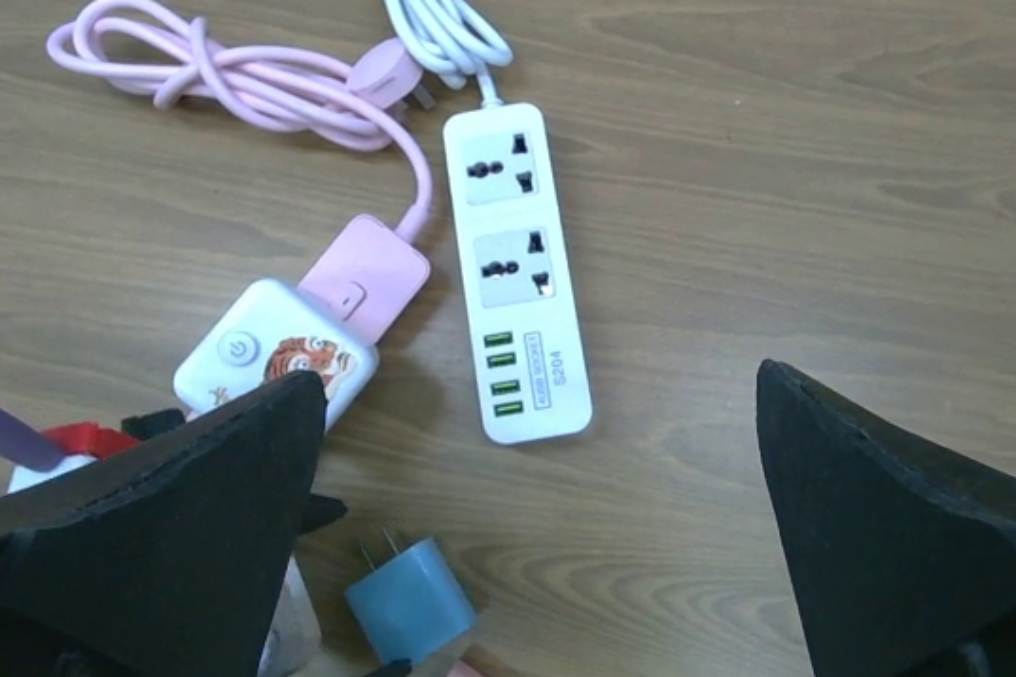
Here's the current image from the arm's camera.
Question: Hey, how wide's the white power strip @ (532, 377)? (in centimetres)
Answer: I'd estimate 4.8 centimetres.

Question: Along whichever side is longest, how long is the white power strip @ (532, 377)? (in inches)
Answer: Roughly 6.2 inches at its longest.

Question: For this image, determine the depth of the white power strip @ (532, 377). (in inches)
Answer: About 12.9 inches.

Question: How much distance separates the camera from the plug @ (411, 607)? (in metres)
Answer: That's 0.311 metres.

